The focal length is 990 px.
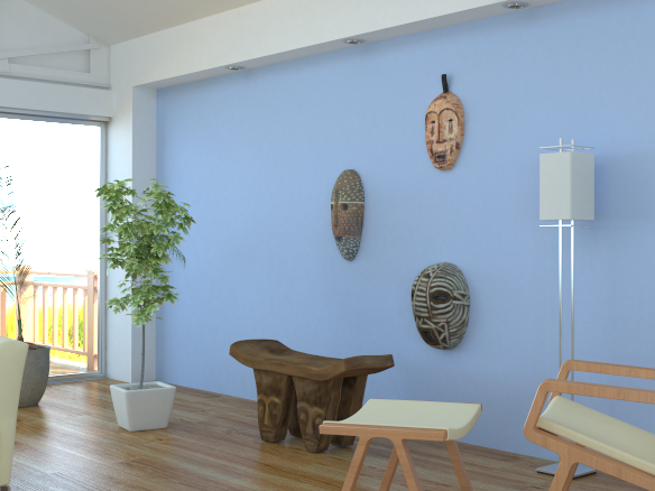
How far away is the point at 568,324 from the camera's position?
15.2ft

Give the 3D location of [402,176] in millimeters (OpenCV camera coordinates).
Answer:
(417, -385, 5530)

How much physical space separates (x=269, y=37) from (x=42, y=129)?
2245 mm

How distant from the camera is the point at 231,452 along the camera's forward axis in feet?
16.4

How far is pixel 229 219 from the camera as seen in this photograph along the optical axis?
6.86 meters

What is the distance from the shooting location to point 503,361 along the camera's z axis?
16.3 ft

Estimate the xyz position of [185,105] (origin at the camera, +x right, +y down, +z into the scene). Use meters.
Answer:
(-1.02, -1.01, 7.29)

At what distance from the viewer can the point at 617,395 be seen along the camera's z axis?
305 cm

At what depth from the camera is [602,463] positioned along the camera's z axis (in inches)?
121

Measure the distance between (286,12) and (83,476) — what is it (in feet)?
9.78

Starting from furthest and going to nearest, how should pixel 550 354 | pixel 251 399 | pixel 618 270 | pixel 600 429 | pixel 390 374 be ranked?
pixel 251 399 > pixel 390 374 > pixel 550 354 > pixel 618 270 > pixel 600 429

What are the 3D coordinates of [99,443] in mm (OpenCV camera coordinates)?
(-1178, 1026, 5265)

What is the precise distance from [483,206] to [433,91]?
28.8 inches

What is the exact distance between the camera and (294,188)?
6.29 m

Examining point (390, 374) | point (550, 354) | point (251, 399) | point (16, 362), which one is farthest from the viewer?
point (251, 399)

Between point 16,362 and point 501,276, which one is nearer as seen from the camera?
point 16,362

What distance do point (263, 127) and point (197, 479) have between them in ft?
9.13

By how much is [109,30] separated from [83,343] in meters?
2.36

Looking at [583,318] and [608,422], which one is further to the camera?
[583,318]

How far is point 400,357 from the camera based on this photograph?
554 cm

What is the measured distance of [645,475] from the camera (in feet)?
10.0

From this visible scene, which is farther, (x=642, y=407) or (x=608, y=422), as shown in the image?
(x=642, y=407)

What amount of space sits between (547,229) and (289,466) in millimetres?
1662
